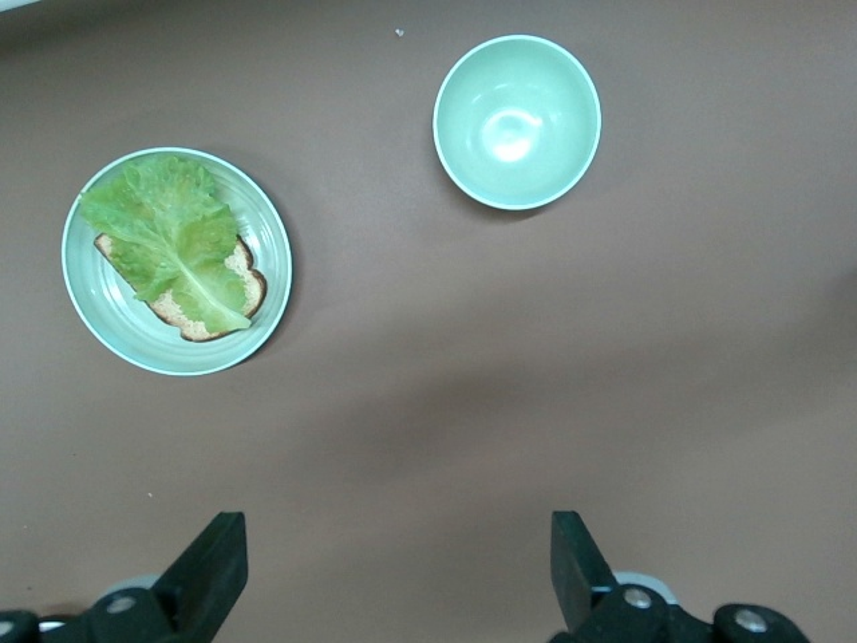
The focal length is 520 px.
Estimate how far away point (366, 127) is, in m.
0.465
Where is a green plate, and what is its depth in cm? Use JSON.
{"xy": [121, 320], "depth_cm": 46.8}
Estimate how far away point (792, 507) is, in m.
0.524
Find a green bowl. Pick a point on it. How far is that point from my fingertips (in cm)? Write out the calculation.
Where the fingertips would meet: at (400, 523), depth ≈ 16.4 cm
Green bowl: at (516, 123), depth ≈ 45.3 cm
Forward = object depth − fingertip depth = 45.3 − 16.4 = 28.9 cm
Right of the fingertips ≈ 8.3 cm
Down from the fingertips ≈ -24.0 cm
Total distance = √(forward² + right² + down²) = √(28.9² + 8.3² + (-24.0)²) = 38.5 cm
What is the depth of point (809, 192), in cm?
47.9
